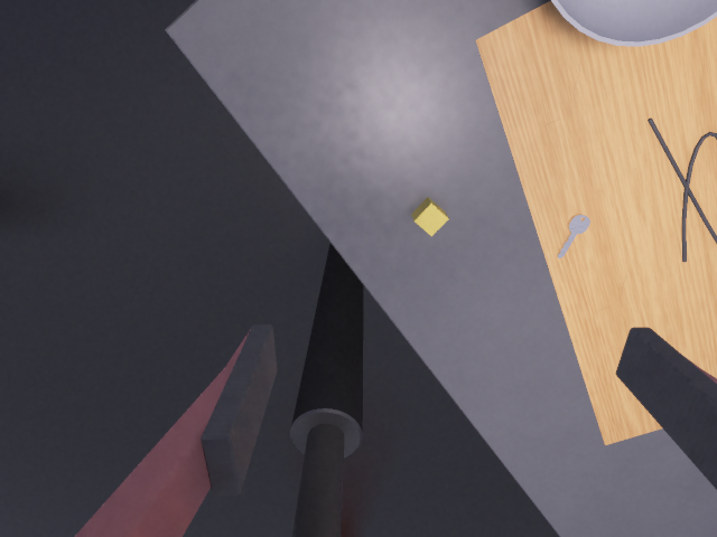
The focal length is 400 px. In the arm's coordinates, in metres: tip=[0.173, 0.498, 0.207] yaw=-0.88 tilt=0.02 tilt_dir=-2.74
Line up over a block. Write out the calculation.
Block: at (429, 216)
Going straight down, the gripper lands at: (391, 164)
Gap right in the image ~ 0.035 m
Gap up in the image ~ -0.042 m
Image right, in the arm's axes = (cos(yaw), sin(yaw)) = (cos(-0.88), sin(-0.88)) = (0.637, -0.771)
Image up, in the arm's axes = (-sin(yaw), cos(yaw)) = (0.771, 0.637)
Move = gap right * image right + gap up * image up = 0.035 * (0.637, -0.771) + (-0.042) * (0.771, 0.637) = (-0.010, -0.054) m
Target = tip + move = (0.173, 0.498) + (-0.010, -0.054) = (0.163, 0.444) m
Distance to move = sqrt((-0.010)**2 + (-0.054)**2) = 0.055 m
Lined up before moving (within 0.02 m)? 0.055 >= 0.02, so no
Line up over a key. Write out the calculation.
Key: at (575, 229)
Going straight down, the gripper lands at: (391, 164)
Gap right in the image ~ 0.182 m
Gap up in the image ~ -0.061 m
Image right, in the arm's axes = (cos(yaw), sin(yaw)) = (cos(-0.88), sin(-0.88)) = (0.637, -0.771)
Image up, in the arm's axes = (-sin(yaw), cos(yaw)) = (0.771, 0.637)
Move = gap right * image right + gap up * image up = 0.182 * (0.637, -0.771) + (-0.061) * (0.771, 0.637) = (0.069, -0.179) m
Target = tip + move = (0.173, 0.498) + (0.069, -0.179) = (0.242, 0.319) m
Distance to move = sqrt(0.069**2 + (-0.179)**2) = 0.192 m
Lined up before moving (within 0.02 m)? 0.192 >= 0.02, so no
